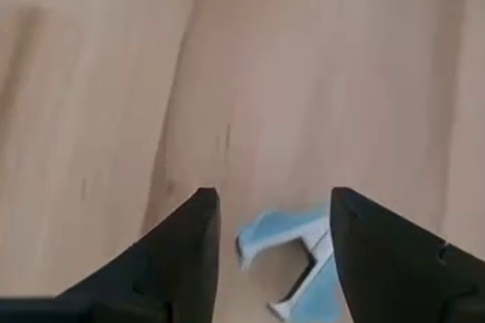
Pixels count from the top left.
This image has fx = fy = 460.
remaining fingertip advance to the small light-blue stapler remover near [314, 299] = 2.1 inches
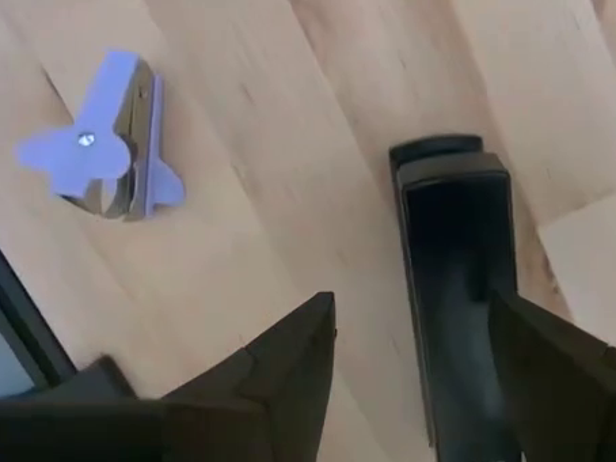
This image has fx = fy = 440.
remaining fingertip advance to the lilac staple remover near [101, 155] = 1.4 inches
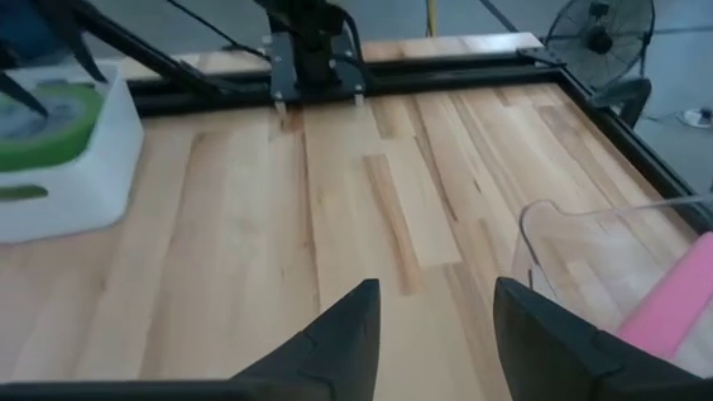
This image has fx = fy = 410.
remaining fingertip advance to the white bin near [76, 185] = 10.0 inches
